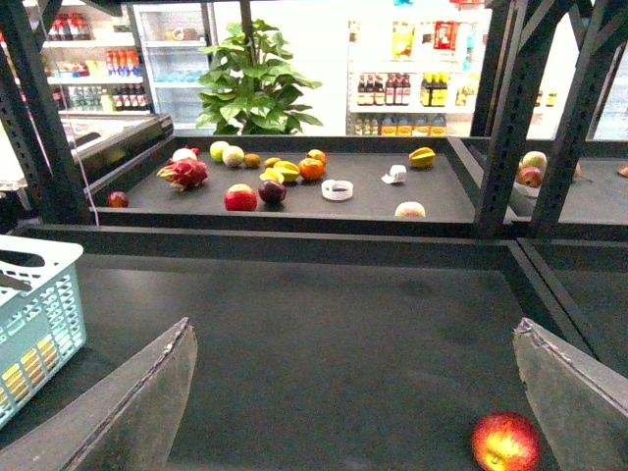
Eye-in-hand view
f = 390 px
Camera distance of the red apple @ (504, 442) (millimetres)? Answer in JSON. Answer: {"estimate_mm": 469}
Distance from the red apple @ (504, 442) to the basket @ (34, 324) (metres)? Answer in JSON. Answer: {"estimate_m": 0.649}
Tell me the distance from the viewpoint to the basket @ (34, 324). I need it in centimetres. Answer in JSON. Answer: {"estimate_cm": 55.4}
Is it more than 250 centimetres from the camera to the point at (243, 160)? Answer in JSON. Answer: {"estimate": false}
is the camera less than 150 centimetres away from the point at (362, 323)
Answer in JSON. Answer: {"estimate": true}
